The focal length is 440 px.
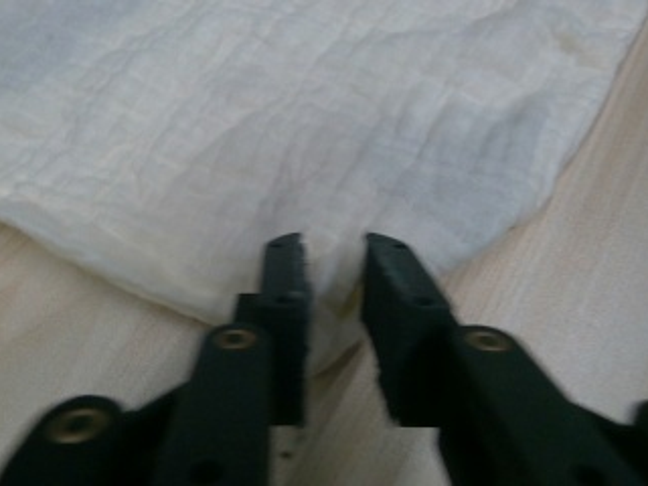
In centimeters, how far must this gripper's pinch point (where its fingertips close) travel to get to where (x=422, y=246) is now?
2.4

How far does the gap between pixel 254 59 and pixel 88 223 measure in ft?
0.258

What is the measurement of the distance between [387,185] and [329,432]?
71mm

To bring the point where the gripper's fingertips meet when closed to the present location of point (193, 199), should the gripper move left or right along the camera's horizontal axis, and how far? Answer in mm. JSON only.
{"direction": "left", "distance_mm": 41}

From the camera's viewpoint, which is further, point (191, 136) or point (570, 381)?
point (191, 136)

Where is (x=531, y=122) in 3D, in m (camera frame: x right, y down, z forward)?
(0.067, -0.039, 0.146)

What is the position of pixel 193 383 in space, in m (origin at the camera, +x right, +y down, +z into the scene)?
(-0.018, 0.019, 0.060)

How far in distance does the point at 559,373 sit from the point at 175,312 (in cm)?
10.1

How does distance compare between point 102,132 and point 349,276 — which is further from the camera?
point 102,132

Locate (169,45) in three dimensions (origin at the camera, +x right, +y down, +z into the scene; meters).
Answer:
(-0.056, -0.071, 0.154)

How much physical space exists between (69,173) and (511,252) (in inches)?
5.28

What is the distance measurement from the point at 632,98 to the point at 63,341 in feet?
0.626

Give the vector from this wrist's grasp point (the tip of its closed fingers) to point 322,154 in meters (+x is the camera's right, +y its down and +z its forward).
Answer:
(-0.003, -0.035, 0.024)

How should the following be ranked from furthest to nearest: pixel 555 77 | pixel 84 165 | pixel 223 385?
pixel 555 77 > pixel 84 165 > pixel 223 385

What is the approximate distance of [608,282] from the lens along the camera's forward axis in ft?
0.412

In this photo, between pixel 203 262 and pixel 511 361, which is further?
pixel 203 262

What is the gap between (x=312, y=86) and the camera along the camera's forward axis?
0.149m

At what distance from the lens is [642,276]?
12.7 cm

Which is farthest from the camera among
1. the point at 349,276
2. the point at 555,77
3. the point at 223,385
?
the point at 555,77

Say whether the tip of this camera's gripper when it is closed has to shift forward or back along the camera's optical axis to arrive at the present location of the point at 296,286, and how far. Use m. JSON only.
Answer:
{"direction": "back", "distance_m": 0.034}

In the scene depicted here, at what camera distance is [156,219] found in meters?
0.127

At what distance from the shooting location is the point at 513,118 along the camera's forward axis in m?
0.146

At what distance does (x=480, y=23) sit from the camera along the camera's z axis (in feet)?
0.534

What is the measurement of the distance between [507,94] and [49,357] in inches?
6.30

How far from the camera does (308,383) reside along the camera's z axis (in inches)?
4.38

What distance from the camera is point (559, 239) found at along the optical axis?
0.427 feet

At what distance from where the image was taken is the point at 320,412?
0.109 metres
